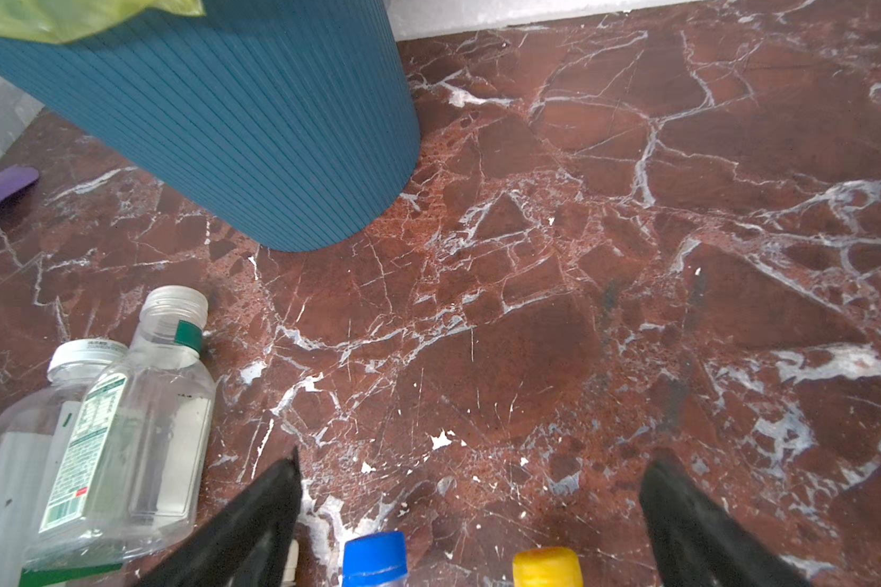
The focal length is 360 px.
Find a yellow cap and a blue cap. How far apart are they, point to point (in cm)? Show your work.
Yellow cap: pixel (548, 566), depth ≈ 15.4 cm
Blue cap: pixel (375, 563), depth ≈ 16.6 cm
Offset in the image plane ≈ 7.8 cm
Depth offset = 16.6 - 15.4 = 1.2 cm
Straight-line distance = √(offset in the image plane² + depth offset²) = √(7.8² + 1.2²) = 7.9 cm
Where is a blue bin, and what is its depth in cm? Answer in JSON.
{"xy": [254, 102], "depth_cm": 19.5}
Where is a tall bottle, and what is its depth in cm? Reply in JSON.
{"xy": [120, 506], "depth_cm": 19.4}
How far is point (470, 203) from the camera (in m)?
0.298
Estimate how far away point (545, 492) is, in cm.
20.0
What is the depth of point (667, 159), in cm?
27.7
